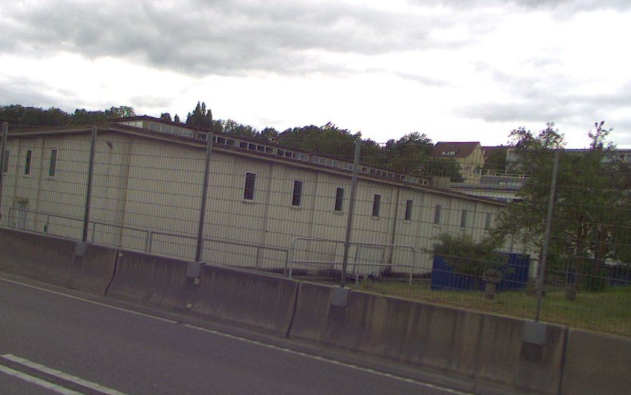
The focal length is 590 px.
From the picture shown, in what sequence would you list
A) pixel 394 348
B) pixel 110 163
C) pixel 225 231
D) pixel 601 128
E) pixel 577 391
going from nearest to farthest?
pixel 577 391, pixel 394 348, pixel 601 128, pixel 110 163, pixel 225 231

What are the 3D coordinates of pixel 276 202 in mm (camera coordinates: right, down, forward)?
(-2231, 286, 33059)

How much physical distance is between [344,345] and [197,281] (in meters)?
2.67

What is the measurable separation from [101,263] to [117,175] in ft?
53.3

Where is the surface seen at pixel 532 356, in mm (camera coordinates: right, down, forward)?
(2624, 1895, 7770)

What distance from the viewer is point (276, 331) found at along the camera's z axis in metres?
8.80

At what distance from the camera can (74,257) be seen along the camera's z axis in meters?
10.5

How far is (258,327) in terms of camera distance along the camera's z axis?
29.2 feet

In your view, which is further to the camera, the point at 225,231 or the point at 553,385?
the point at 225,231

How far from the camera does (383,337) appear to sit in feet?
27.5

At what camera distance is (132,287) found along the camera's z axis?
9883mm

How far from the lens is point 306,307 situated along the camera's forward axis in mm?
8864

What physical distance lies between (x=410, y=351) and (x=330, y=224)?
93.4 feet

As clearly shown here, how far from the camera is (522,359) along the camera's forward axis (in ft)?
25.6

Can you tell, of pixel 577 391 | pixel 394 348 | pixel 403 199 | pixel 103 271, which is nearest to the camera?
pixel 577 391

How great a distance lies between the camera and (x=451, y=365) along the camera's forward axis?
314 inches

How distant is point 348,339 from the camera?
848 centimetres

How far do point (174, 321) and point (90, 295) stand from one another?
6.91ft

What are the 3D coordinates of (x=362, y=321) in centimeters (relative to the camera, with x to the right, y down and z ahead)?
(63, 169, 856)

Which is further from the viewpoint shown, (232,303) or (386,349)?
(232,303)

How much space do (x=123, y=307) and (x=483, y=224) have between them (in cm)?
4405

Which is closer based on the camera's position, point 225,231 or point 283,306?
point 283,306

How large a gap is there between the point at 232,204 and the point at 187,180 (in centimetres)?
323
